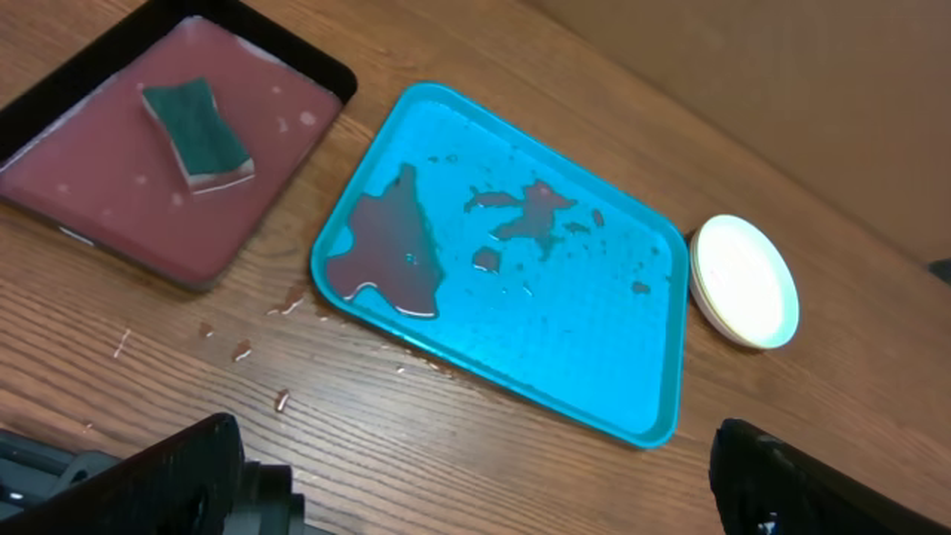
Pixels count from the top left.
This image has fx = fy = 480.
[request] To push the sponge off the nearer of the photo's left and right edges, which side of it do I poke, left or right? Return JSON.
[reply] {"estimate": "right"}
[request] In a list sorted by increasing x-coordinate, would an object exactly at the image centre come before or after the sponge? Return JSON.
[reply] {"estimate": "after"}
